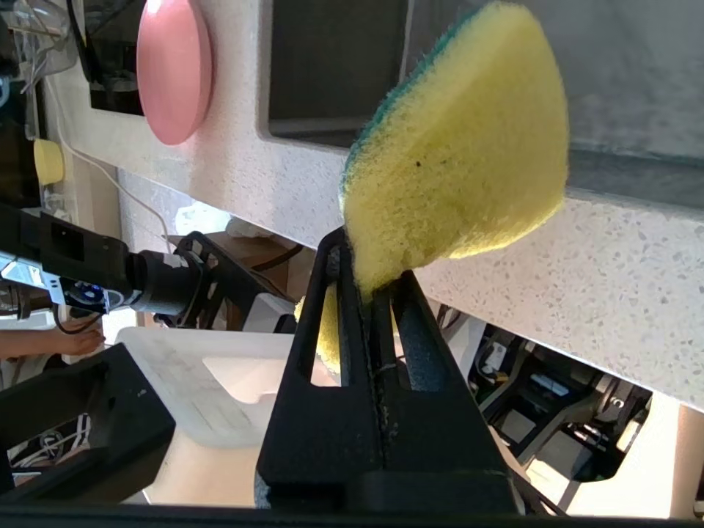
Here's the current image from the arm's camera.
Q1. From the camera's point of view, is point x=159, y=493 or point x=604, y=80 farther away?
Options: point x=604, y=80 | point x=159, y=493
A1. point x=604, y=80

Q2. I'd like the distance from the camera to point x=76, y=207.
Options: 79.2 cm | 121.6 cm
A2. 121.6 cm

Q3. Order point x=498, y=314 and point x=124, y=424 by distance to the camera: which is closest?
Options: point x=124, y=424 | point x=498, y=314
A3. point x=124, y=424

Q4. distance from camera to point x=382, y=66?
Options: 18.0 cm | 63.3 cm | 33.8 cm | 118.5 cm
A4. 63.3 cm

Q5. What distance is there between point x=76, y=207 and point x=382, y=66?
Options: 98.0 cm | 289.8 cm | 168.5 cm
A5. 98.0 cm

